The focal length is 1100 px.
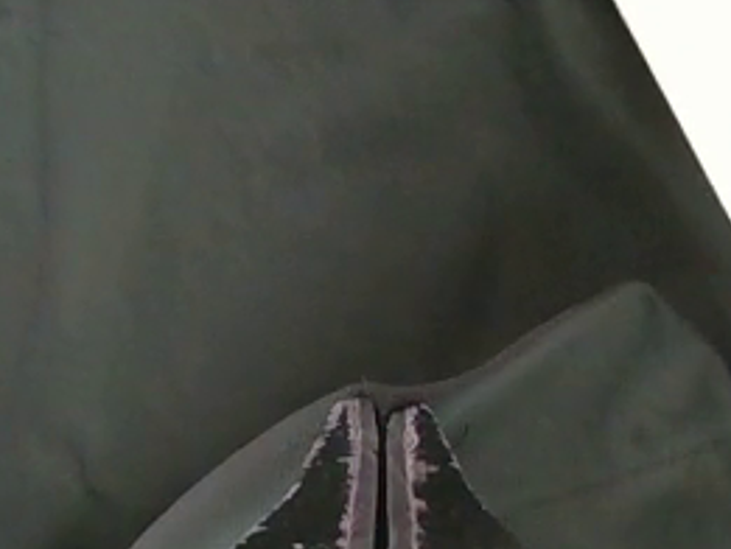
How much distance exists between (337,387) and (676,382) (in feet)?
0.297

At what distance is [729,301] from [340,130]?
4.25 inches

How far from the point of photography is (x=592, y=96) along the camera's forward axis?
26.3cm

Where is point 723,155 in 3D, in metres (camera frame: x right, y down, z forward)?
(0.082, -0.027, 0.253)

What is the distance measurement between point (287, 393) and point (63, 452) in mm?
91

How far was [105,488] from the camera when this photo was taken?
344 millimetres

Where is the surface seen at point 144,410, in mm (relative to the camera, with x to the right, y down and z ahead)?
(-68, 42, 334)

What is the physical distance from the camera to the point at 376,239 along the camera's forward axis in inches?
11.38

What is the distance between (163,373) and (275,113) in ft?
0.281

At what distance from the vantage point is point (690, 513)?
264 millimetres

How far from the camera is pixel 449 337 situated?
28.5 cm

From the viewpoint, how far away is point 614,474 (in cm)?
27.2

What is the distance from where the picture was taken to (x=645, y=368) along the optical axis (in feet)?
0.879

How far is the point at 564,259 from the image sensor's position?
0.269 meters

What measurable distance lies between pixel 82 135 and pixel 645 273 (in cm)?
17.3

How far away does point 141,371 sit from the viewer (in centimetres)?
33.4

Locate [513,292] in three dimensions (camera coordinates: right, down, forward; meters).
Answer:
(0.037, 0.005, 0.276)
